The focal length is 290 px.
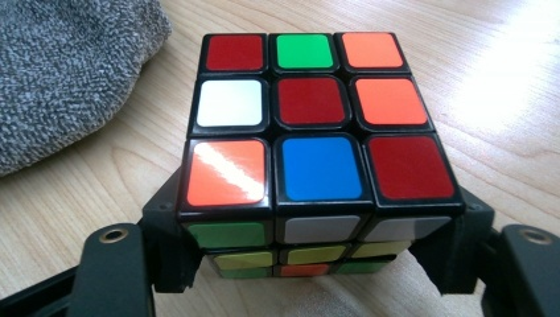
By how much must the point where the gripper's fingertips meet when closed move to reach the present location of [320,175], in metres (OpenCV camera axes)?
(0.000, -0.003, -0.052)

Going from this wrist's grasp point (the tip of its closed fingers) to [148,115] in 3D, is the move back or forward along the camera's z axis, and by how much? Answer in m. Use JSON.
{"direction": "forward", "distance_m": 0.027}

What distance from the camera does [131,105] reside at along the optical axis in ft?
0.470

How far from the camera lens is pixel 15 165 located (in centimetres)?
11.3

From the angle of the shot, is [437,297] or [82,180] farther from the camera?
[82,180]

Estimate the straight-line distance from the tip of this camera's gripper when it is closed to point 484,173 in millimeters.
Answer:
82

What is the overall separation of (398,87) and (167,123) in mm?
105

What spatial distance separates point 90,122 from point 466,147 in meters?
0.165

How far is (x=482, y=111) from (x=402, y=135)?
110 mm

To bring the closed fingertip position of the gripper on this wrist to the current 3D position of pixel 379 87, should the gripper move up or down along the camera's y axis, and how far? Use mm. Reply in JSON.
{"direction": "up", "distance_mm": 25}

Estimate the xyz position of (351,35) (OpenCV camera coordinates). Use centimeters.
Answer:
(2.2, -3.7, 8.6)

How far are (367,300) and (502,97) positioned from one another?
0.431ft

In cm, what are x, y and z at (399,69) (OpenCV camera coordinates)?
(3.3, -2.5, 7.9)

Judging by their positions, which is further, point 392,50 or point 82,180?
point 82,180

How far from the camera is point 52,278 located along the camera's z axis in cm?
5.7

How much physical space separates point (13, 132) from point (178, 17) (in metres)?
0.116

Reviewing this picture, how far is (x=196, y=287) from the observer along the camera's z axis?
0.322ft

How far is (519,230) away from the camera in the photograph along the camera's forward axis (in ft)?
0.198

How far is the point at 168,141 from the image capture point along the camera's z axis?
0.131 m

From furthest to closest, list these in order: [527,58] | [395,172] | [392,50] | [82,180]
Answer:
[527,58] → [82,180] → [392,50] → [395,172]

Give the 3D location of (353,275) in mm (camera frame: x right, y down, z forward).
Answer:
(26, 41, 101)

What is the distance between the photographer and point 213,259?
0.075 m

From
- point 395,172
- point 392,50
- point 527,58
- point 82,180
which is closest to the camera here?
point 395,172

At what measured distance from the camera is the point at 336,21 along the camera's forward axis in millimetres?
185

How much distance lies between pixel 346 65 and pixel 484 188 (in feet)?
0.291

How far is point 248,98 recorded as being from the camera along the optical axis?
72 mm
